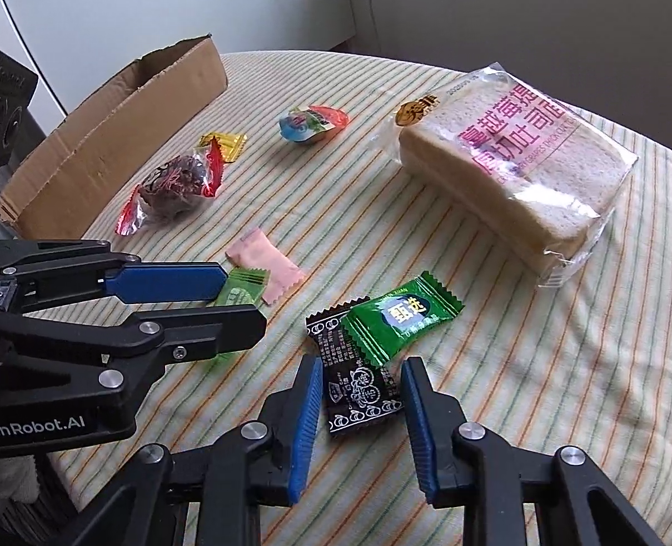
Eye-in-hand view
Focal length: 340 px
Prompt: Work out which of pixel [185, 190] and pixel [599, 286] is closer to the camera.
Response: Pixel [599, 286]

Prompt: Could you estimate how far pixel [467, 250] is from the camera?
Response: 0.148 meters

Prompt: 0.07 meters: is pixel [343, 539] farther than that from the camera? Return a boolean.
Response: True

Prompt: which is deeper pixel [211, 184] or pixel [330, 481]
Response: Pixel [211, 184]

